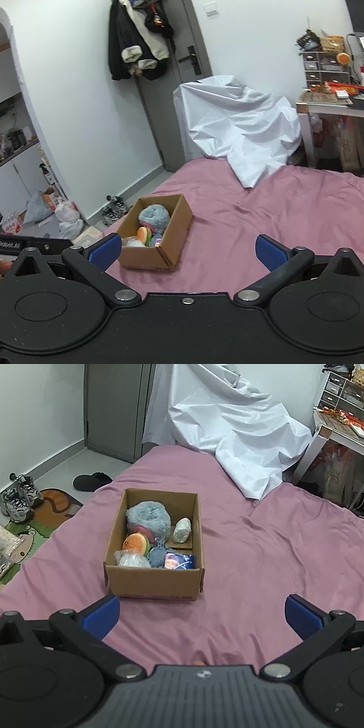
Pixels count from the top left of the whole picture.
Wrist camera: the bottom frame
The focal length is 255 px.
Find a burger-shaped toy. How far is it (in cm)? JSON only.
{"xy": [137, 543], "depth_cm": 46.4}
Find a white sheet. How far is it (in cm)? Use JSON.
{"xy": [223, 421], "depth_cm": 91.2}
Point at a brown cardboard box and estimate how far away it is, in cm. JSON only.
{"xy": [154, 583], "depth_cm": 39.3}
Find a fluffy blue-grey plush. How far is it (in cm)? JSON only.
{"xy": [148, 516], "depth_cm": 49.5}
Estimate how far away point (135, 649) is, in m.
0.36
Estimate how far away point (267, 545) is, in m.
0.58
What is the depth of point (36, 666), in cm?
5.2
